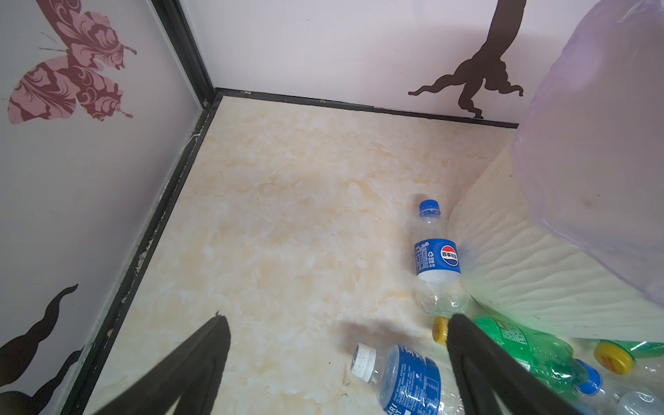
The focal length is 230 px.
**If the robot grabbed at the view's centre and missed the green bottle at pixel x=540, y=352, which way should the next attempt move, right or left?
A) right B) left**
A

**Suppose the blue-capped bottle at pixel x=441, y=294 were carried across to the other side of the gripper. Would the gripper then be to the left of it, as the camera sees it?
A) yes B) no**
B

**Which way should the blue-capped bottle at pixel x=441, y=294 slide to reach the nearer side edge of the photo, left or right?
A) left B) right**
B

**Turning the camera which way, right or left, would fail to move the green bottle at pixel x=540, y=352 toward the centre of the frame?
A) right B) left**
B

